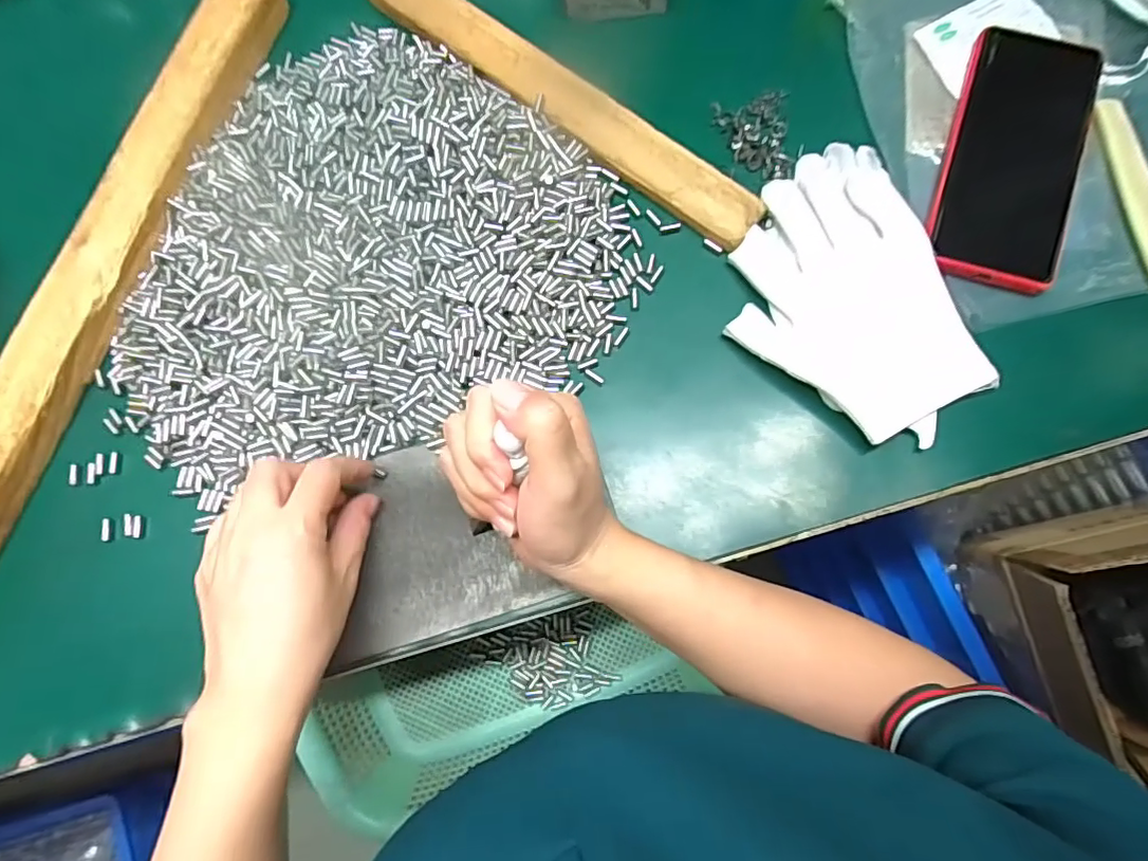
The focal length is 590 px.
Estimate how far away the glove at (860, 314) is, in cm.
34.9
